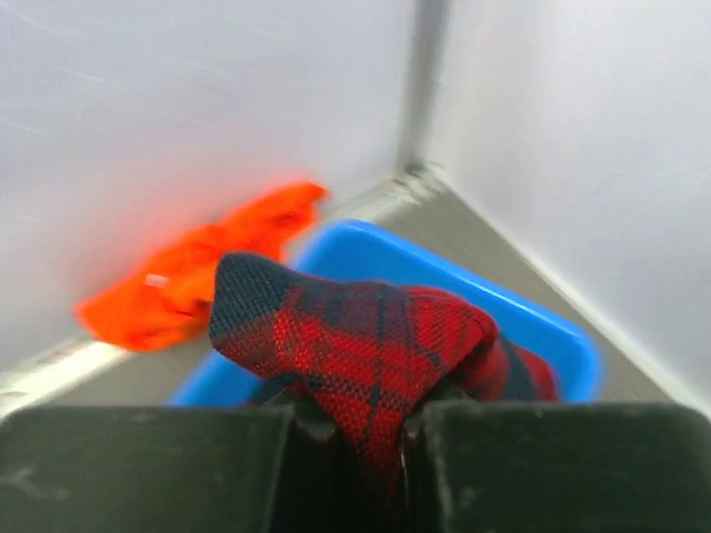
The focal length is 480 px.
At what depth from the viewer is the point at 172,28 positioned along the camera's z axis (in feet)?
1.429

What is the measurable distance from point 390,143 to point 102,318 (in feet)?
1.498

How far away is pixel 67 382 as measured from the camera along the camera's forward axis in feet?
1.831

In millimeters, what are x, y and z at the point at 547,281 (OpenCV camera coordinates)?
(261, 20, 638)

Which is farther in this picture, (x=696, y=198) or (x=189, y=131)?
(x=189, y=131)

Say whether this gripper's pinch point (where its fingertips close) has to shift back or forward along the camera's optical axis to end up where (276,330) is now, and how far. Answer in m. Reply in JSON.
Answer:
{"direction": "back", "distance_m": 0.062}

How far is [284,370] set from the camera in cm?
8.5

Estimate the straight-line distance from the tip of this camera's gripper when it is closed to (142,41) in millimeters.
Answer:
403

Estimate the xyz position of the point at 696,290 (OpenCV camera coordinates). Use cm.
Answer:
(35.7, 2.5, 47.8)

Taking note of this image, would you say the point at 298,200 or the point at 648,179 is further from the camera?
the point at 298,200

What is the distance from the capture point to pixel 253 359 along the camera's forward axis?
0.089 metres

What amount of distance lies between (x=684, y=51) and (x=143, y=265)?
0.593 metres

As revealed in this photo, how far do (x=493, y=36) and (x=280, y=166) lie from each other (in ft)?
0.997

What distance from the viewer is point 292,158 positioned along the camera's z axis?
25.11 inches

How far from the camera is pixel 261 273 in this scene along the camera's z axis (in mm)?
96

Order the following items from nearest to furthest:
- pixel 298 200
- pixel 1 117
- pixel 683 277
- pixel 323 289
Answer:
pixel 323 289 < pixel 1 117 < pixel 683 277 < pixel 298 200

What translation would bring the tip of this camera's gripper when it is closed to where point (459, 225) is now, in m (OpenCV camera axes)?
(0.147, -0.079, 0.548)

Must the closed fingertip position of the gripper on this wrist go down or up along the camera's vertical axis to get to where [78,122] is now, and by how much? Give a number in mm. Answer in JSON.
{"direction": "up", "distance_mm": 150}

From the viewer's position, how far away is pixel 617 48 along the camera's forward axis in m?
0.441

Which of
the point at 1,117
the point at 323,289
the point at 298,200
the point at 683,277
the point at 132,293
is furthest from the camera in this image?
the point at 298,200

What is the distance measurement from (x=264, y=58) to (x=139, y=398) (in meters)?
0.392

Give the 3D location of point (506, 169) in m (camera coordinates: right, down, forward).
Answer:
(0.200, -0.129, 0.627)

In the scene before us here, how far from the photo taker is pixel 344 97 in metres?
0.614

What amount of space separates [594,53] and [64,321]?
0.654 metres

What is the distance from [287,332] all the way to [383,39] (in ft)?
1.884

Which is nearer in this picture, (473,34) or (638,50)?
(638,50)

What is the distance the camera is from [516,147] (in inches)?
23.55
